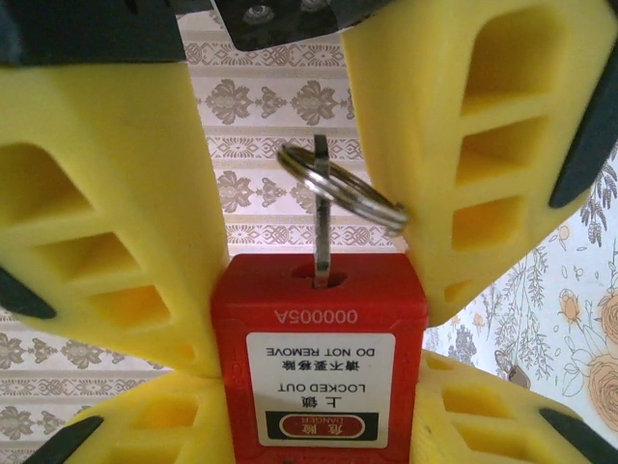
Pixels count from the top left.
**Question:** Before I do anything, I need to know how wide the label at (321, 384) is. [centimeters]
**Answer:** 2.6 cm.

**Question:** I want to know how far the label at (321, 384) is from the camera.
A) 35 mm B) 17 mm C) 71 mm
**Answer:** C)

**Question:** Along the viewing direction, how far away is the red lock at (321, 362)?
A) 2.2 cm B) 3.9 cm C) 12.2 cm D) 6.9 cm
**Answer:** D)

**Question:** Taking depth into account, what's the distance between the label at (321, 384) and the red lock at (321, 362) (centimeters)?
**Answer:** 0.5 cm.

